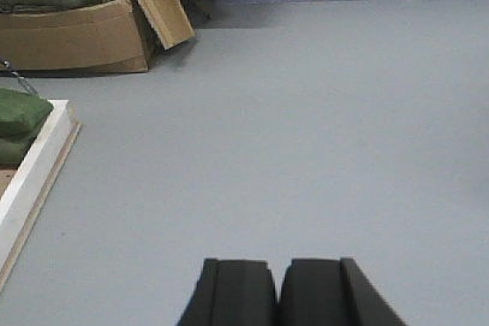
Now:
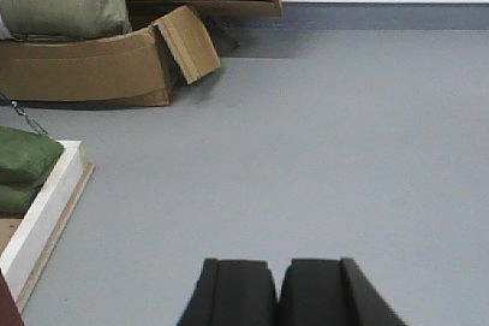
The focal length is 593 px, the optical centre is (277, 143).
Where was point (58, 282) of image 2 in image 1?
[55, 219]
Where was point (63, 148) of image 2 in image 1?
[52, 106]
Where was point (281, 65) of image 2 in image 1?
[251, 34]
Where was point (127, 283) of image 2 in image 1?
[118, 218]
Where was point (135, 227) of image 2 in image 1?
[122, 173]
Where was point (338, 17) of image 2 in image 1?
out of view
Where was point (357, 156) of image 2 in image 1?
[322, 108]
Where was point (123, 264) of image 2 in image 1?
[113, 203]
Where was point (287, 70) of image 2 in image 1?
[257, 38]
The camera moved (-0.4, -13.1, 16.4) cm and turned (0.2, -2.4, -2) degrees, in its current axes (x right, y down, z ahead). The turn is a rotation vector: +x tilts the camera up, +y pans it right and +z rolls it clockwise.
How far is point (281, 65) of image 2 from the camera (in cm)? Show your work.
In image 1: (251, 34)
Lens distortion: small
Without the rotation = (251, 34) rotated by (-0.2, 2.4, 2) degrees = (280, 36)
Shift in y = 36 - 65 = -29 px
Pixels from centre = 36 - 143 = -107 px
Depth = (focal length * move down - pixels from centre * move ahead) / shift = (593 * (-13.1) - (-107) * 16.4) / (-29) = (-7768.3 - (-1754.8)) / (-29) = -6013.5 / (-29) = 207.4 cm
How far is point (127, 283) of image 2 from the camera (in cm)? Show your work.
In image 1: (118, 218)
Lens distortion: small
Without the rotation = (118, 218) rotated by (-0.2, 2.4, 2) degrees = (142, 214)
Shift in y = 214 - 283 = -69 px
Pixels from centre = 214 - 143 = 71 px
Depth = (focal length * move down - pixels from centre * move ahead) / shift = (593 * (-13.1) - 71 * 16.4) / (-69) = (-7768.3 - 1164.4) / (-69) = -8932.7 / (-69) = 129.5 cm
